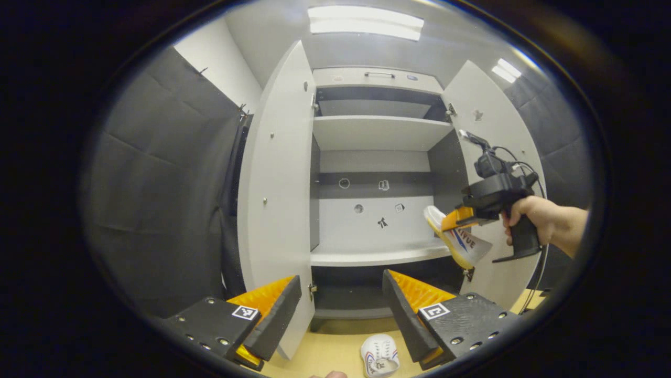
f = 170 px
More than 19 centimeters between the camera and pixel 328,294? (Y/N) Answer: Y.
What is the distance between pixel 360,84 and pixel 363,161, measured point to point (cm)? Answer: 36 centimeters.
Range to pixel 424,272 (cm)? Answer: 53 centimeters.
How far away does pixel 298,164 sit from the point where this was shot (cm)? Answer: 33 centimeters.
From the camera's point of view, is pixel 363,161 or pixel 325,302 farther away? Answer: Pixel 363,161.
